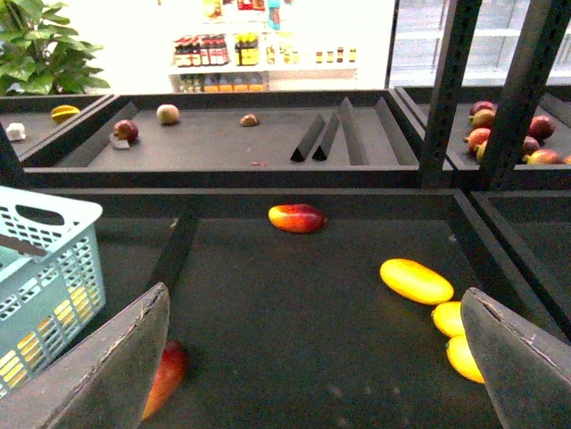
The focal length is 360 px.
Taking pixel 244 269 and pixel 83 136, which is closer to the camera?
pixel 244 269

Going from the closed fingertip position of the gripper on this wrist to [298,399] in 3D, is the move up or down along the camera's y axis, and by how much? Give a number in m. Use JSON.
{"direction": "down", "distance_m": 0.234}

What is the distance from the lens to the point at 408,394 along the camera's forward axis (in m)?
0.50

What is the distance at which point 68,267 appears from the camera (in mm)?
510

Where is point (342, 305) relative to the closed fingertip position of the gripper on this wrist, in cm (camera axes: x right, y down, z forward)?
(9.2, 13.0, 52.9)

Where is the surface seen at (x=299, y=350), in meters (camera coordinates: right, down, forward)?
(0.021, 0.209, 0.563)

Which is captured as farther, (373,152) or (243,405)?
(373,152)

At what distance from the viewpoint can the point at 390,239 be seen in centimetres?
77.9

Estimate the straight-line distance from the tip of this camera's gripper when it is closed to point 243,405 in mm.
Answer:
464

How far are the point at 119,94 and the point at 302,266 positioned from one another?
1310mm

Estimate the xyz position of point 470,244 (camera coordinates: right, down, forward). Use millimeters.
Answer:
(370, 51, 708)

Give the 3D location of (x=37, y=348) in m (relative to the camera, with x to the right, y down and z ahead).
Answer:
(-0.346, 0.180, 0.492)

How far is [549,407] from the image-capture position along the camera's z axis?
0.07 m

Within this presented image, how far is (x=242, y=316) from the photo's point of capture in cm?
61.9

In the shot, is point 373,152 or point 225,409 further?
point 373,152

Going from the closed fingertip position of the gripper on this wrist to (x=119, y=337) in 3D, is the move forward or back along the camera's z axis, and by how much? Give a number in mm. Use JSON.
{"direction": "back", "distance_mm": 25}

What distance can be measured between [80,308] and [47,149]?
0.80m

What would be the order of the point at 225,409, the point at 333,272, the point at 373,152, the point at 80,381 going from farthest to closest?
1. the point at 373,152
2. the point at 333,272
3. the point at 225,409
4. the point at 80,381

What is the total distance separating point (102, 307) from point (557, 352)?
0.68 meters

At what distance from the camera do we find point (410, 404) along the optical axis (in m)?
0.49

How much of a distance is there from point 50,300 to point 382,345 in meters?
0.49

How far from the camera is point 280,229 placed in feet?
2.69

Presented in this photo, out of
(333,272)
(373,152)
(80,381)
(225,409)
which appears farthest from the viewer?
(373,152)

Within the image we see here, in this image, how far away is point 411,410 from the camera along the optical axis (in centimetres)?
48.3

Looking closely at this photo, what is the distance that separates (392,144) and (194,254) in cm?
77.5

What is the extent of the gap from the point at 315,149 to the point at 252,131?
289mm

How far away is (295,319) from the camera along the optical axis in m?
0.61
